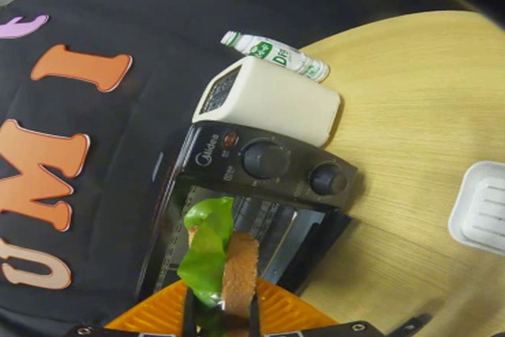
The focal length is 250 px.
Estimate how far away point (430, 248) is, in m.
0.152
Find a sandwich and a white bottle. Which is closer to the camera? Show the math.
Sandwich: pixel (219, 270), depth ≈ 11.9 cm
White bottle: pixel (254, 45), depth ≈ 33.8 cm
Comparison: 11.9 < 33.8
Closer: sandwich
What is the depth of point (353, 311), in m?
0.201
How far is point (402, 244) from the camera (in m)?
0.182
